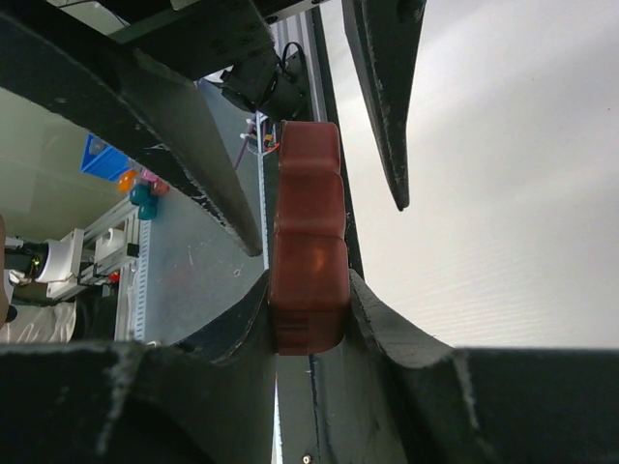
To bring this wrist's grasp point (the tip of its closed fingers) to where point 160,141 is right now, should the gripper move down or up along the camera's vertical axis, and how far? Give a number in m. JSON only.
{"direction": "up", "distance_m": 0.045}

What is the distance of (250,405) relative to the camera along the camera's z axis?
0.07 metres

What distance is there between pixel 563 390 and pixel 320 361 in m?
0.44

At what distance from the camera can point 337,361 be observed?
436mm

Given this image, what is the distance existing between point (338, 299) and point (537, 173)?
1.054ft

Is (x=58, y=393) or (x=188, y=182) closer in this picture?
(x=58, y=393)

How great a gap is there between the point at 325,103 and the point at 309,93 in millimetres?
34

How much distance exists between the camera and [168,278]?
0.71 m

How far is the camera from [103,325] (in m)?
0.96

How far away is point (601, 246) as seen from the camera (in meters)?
0.30

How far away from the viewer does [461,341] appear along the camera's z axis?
1.165 ft

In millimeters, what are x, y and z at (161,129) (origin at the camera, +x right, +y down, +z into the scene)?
(-46, -32, 114)

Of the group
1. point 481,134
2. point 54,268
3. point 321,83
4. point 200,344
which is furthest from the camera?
point 54,268

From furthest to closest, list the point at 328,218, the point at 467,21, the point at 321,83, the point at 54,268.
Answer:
the point at 54,268 → the point at 321,83 → the point at 467,21 → the point at 328,218

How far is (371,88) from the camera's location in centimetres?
11.6

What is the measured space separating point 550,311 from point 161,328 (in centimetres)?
61.7

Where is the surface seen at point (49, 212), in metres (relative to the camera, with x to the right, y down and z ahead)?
(-1.264, -0.107, 1.790)

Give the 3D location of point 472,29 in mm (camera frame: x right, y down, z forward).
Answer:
(180, -234, 426)

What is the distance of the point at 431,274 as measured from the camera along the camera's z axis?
39.0 centimetres

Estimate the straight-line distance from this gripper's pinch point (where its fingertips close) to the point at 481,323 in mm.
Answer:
261

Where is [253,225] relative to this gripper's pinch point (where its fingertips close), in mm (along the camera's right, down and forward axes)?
(-25, -21, 19)

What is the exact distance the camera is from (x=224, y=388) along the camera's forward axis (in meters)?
0.05

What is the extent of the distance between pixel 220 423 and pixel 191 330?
614mm

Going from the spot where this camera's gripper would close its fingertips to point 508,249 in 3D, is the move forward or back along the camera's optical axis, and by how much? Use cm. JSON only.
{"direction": "forward", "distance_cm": 19.9}

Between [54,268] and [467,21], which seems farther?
[54,268]

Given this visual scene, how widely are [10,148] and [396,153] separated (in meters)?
1.85

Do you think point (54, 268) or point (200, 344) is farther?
point (54, 268)
